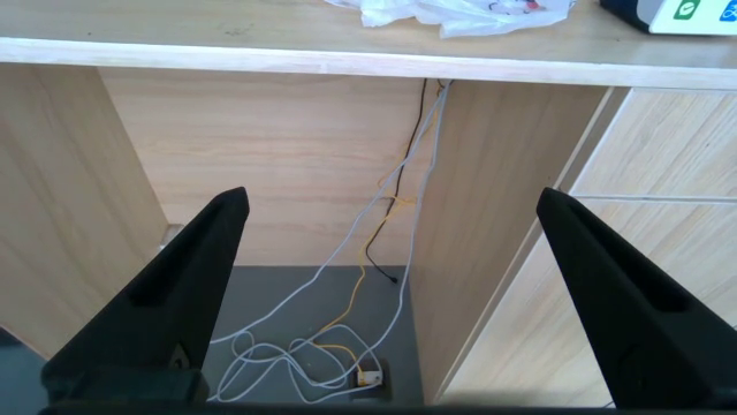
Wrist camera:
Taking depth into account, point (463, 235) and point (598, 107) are 409 millimetres apart.
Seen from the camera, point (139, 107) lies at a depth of 873 millimetres.
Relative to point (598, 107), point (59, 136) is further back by 355 millimetres.
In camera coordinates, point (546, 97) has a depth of 456 millimetres.
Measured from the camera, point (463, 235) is 739 millimetres away.
